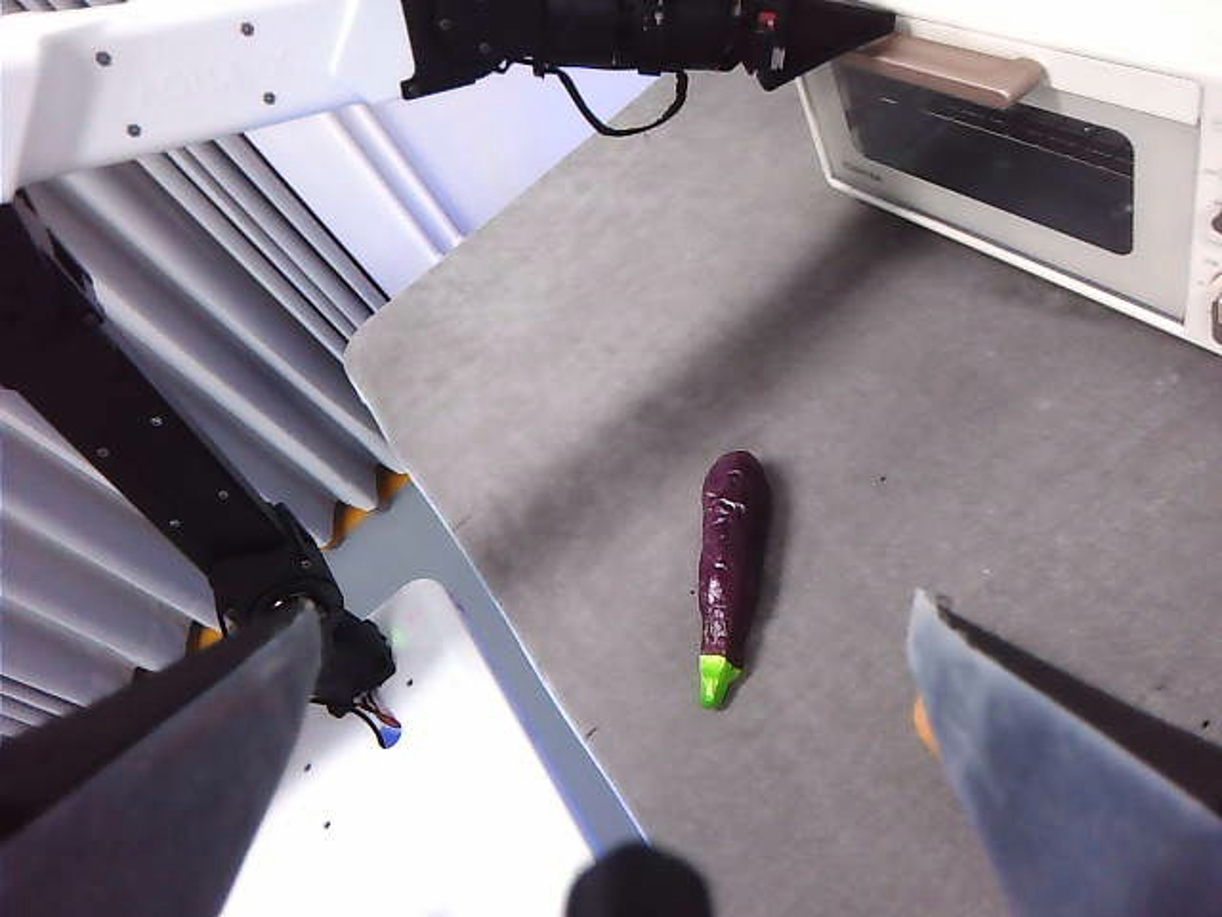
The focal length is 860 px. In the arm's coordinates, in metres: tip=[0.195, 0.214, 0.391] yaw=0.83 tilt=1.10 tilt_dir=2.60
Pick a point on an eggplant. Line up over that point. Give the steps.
Eggplant: pixel (730, 562)
Spot straight below the gripper: below the picture
Error right in the picture ≈ -0.056 m
Error up in the picture ≈ 0.232 m
Picture right, in the arm's axes = (cos(yaw), sin(yaw)) = (cos(0.83), sin(0.83)) = (0.675, 0.738)
Picture up, in the arm's axes = (-sin(yaw), cos(yaw)) = (-0.738, 0.675)
Move = error right × picture right + error up × picture up = -0.056 × (0.675, 0.738) + 0.232 × (-0.738, 0.675) = (-0.209, 0.115) m
New position = tip + move = (0.195, 0.214) + (-0.209, 0.115) = (-0.014, 0.329) m
Length of the move = √((-0.209)² + 0.115²) = 0.239 m
Lined up already (within 0.02 m)? 0.239 ≥ 0.02, so no
